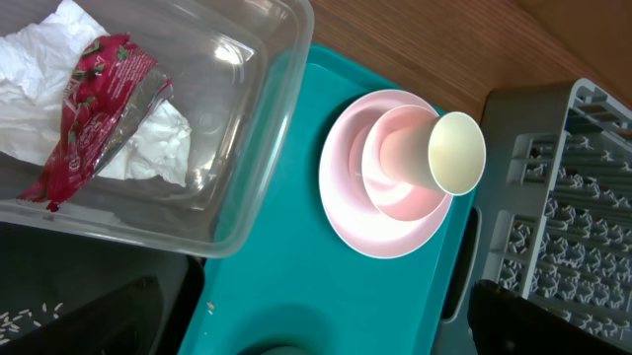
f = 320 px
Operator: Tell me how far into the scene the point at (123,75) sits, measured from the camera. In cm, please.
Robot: Approx. 21.4 centimetres
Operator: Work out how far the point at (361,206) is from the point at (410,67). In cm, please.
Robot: Approx. 17.9 centimetres
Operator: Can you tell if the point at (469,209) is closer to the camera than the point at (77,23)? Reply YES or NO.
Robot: NO
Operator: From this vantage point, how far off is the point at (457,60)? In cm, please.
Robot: Approx. 41.6 centimetres
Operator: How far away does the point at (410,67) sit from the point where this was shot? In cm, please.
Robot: Approx. 38.6 centimetres
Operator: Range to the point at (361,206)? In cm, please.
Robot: Approx. 36.0 centimetres
